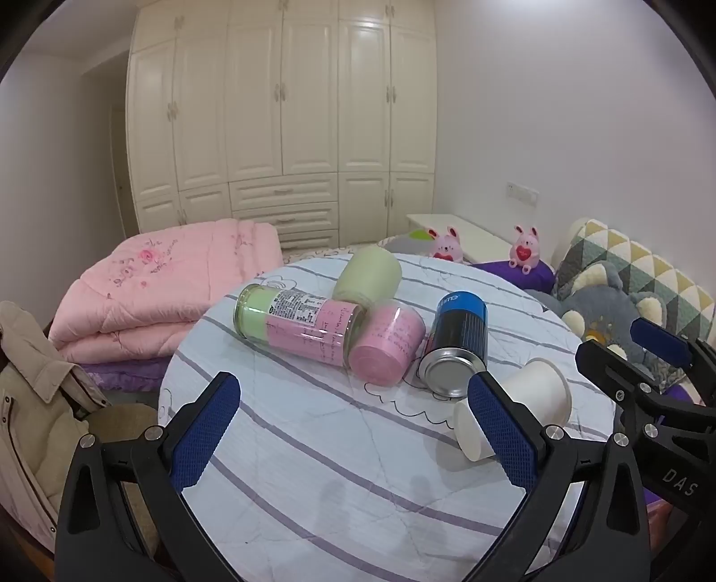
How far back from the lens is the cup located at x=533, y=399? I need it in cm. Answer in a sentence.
From the viewpoint of this photo, the cup located at x=533, y=399 is 16.3 centimetres away.
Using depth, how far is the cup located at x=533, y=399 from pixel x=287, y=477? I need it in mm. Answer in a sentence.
The cup located at x=533, y=399 and pixel x=287, y=477 sit about 194 millimetres from each other.
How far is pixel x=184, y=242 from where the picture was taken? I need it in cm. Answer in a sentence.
From where the picture was taken, pixel x=184, y=242 is about 108.4 centimetres away.
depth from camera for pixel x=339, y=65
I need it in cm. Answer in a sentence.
Pixel x=339, y=65 is at a depth of 141.2 centimetres.
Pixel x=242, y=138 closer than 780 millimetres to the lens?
No
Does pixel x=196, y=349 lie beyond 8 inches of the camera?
Yes
